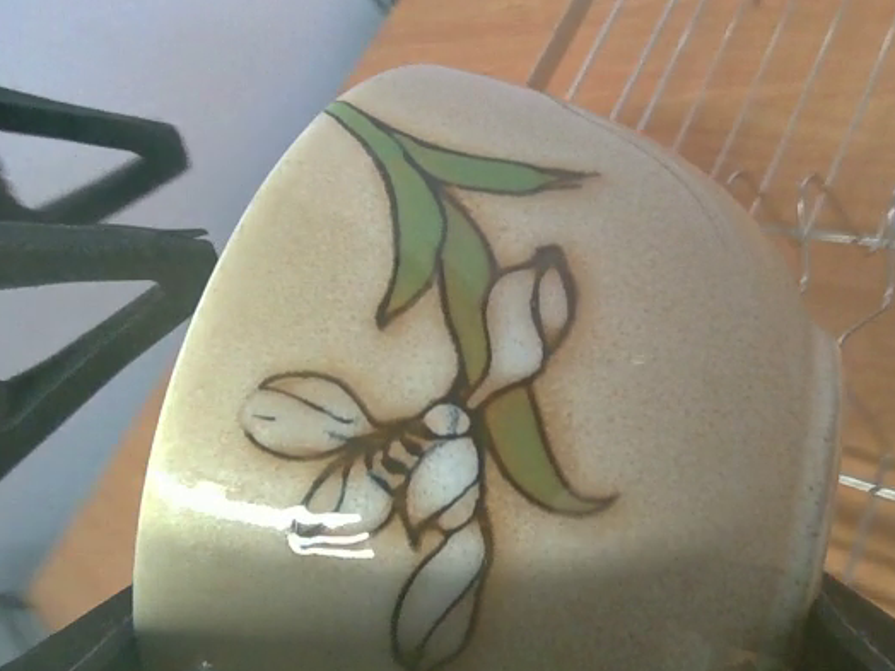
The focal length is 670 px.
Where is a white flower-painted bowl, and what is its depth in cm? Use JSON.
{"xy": [489, 489], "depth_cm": 6.4}
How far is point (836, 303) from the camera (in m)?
0.32
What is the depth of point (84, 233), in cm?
15.1
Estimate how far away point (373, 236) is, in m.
0.07
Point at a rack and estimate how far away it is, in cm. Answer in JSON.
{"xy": [846, 82], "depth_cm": 37.2}
